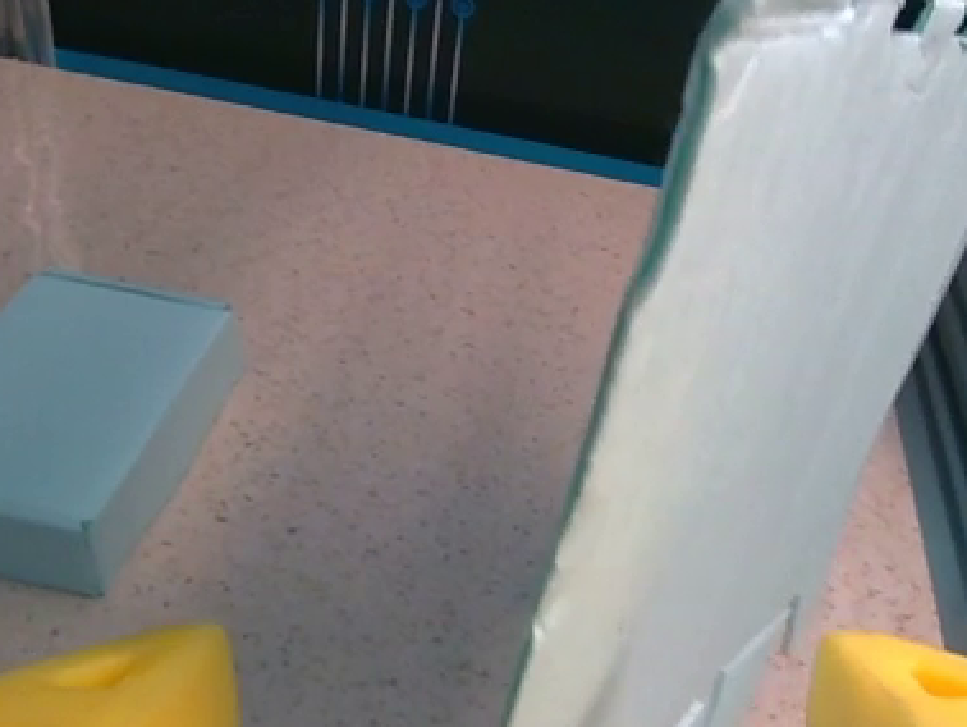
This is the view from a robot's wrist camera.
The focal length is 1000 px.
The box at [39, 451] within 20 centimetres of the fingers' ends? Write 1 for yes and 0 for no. 0
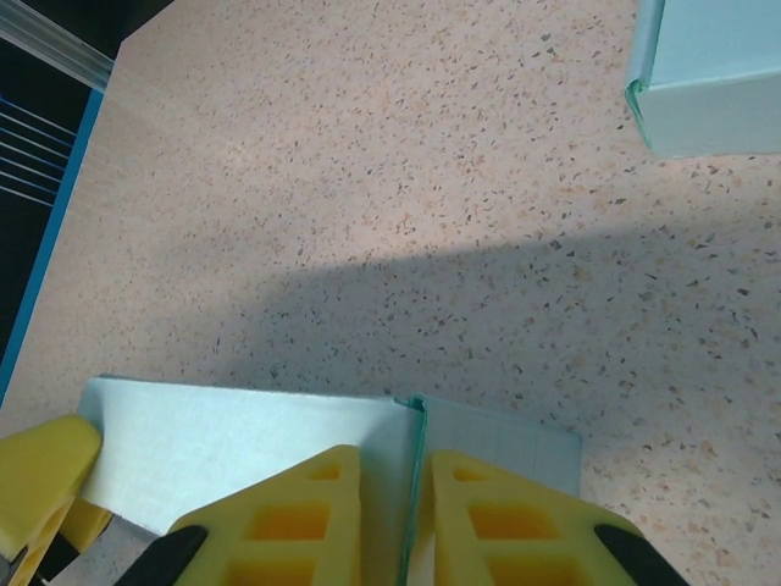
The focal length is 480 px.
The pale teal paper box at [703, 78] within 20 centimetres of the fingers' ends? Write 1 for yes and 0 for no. 1
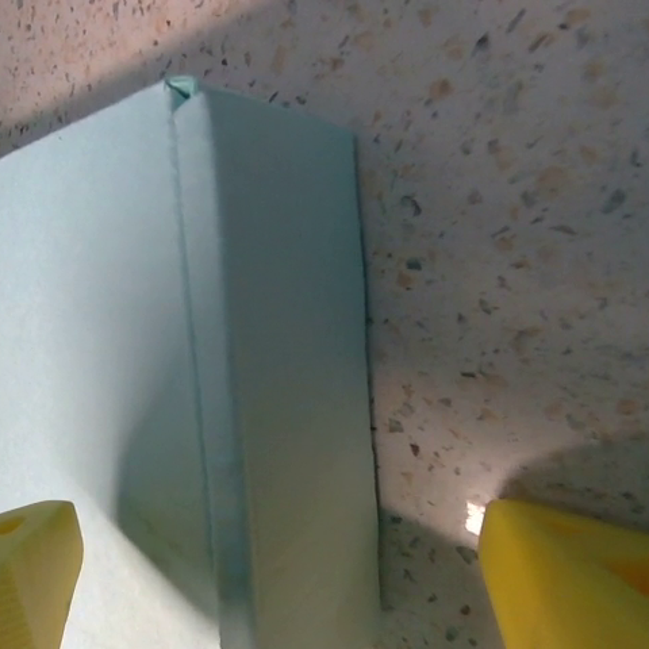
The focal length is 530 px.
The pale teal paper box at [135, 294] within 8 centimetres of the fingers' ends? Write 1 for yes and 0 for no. 1
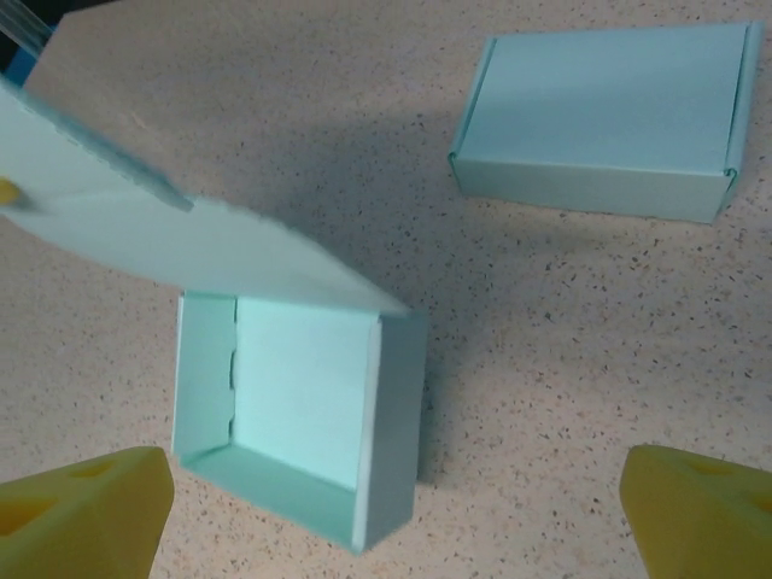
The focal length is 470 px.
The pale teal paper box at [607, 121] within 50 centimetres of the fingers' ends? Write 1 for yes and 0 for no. 1
